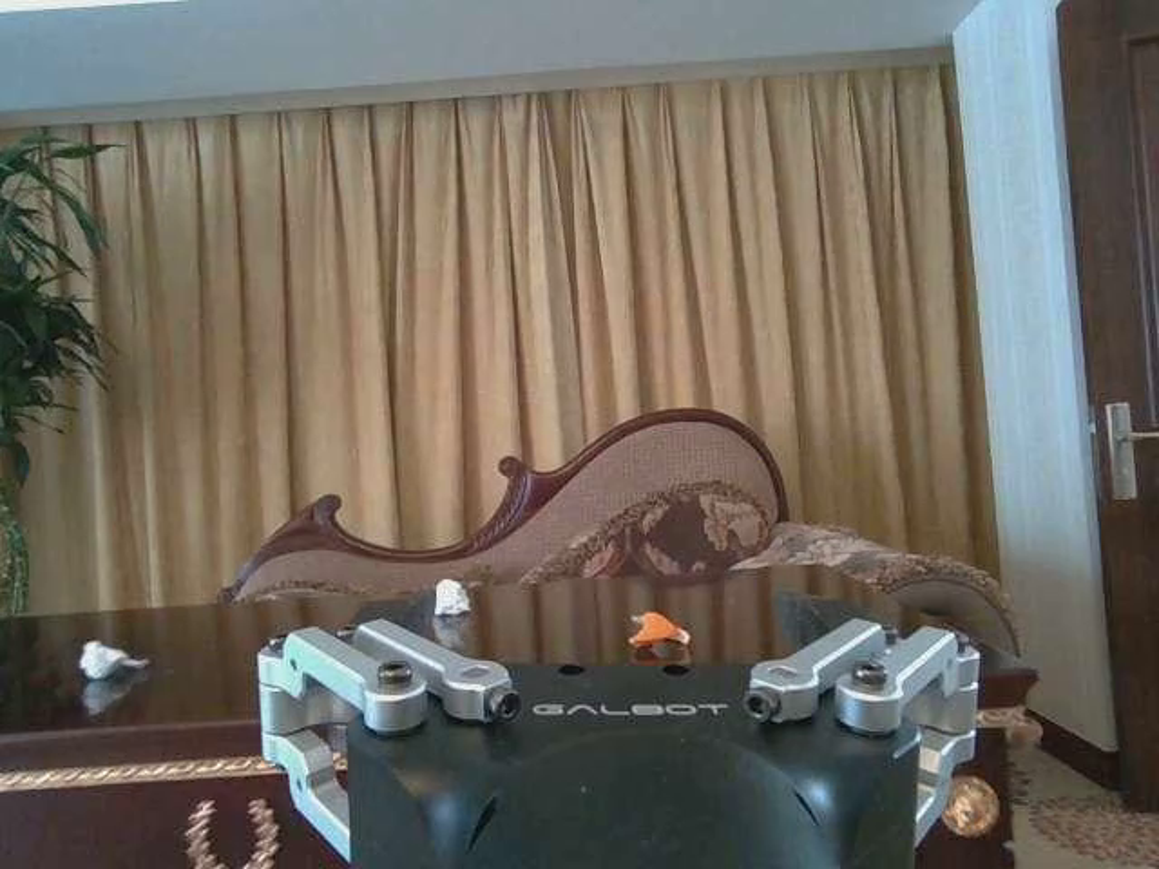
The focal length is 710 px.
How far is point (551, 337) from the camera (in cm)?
261.6
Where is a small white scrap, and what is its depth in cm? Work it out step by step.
Location: (102, 659)
Edges: (80, 659), (145, 659)
Span in the image = 145 - 80 = 65 px
Physical span ~ 5.7 cm
Depth = focal length * physical span / span in the image = 710 * 5.7 / 65 = 62.3 cm
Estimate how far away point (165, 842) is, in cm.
52.0
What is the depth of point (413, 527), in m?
2.671
